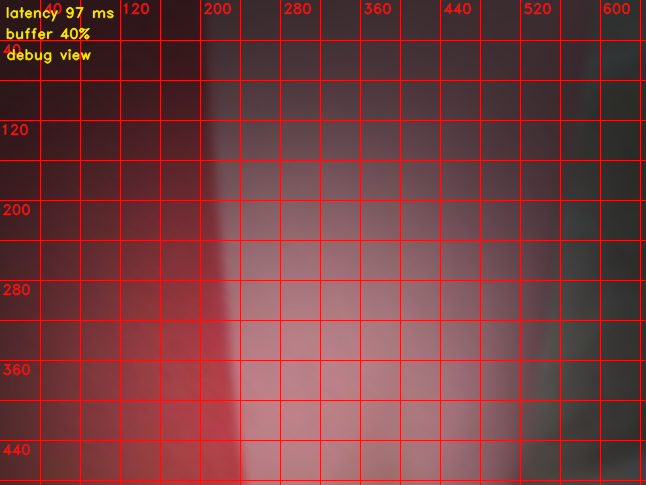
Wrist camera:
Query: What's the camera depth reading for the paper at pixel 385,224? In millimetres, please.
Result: 108 millimeters.
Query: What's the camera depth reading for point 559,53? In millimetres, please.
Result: 123 millimeters.
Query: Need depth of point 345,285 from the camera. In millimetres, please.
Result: 106 millimeters.
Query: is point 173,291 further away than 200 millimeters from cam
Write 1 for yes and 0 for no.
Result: 0
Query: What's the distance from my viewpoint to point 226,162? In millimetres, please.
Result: 94 millimeters.
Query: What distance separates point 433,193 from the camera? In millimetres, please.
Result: 112 millimeters.
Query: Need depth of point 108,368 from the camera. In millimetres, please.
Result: 93 millimeters.
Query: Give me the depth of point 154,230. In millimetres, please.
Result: 92 millimeters.
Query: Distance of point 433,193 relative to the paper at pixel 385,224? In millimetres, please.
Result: 9 millimeters.
